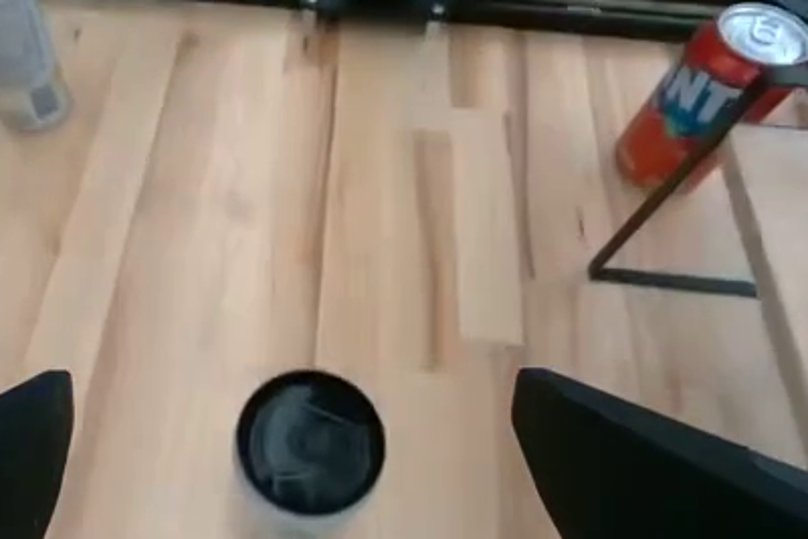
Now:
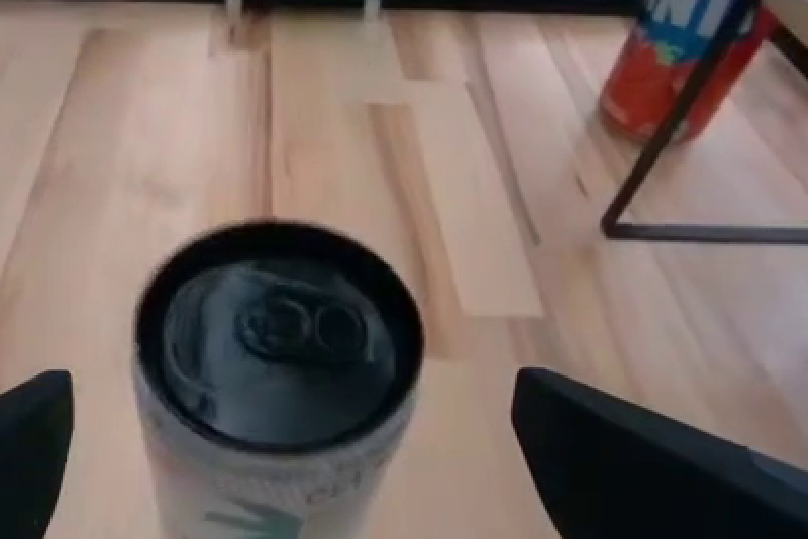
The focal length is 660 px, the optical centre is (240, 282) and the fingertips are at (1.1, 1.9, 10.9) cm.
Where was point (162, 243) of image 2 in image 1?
[237, 254]
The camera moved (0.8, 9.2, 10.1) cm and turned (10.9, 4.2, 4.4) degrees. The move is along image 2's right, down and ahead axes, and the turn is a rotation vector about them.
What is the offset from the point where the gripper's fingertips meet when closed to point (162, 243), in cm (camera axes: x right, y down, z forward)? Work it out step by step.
In image 1: (237, 254)
Lens distortion: small
Without the rotation = (237, 254) rotated by (-10.9, -4.2, -4.4) degrees = (191, 383)
Parallax in y = 383 - 243 = 140 px
Pixels from centre = 383 - 282 = 101 px
Depth = (focal length · move down - pixels from centre · move ahead) / parallax = (660 · 9.2 - 101 · 10.1) / 140 = (6072 - 1020.1) / 140 = 5051.9 / 140 = 36.1 cm
Right of the camera = (x - centre x) · depth / focal length = (162 - 240) · 36.1 / 660 = -4.3 cm
Down from the camera = (y - centre y) · depth / focal length = (243 - 282) · 36.1 / 660 = -2.1 cm
From the fingertips = (right, down, depth) - fingertips = (-4.3, -2.1, 36.1) - (1.1, 1.9, 10.9) = (-5.4, -4.0, 25.2) cm
Would closing now pinch that exact spot? no
